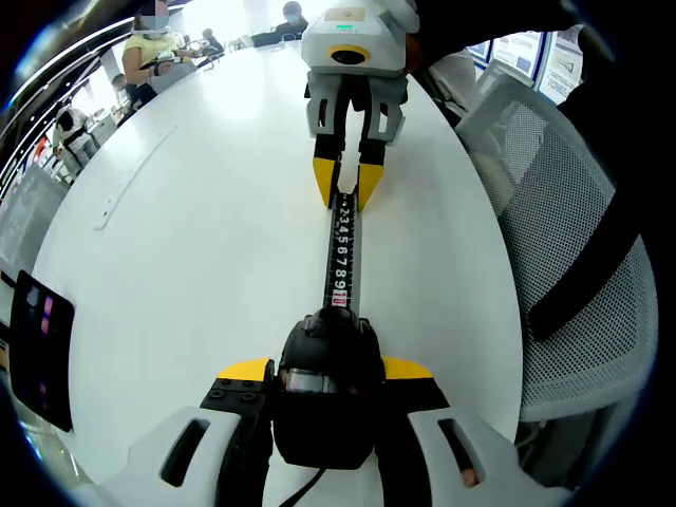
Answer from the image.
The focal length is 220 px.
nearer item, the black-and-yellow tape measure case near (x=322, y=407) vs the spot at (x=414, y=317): black-and-yellow tape measure case near (x=322, y=407)
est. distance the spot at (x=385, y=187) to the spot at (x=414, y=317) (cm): 14.0
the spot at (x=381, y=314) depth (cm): 16.7
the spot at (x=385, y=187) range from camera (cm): 23.1
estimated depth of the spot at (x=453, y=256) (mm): 190
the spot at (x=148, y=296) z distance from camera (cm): 17.2
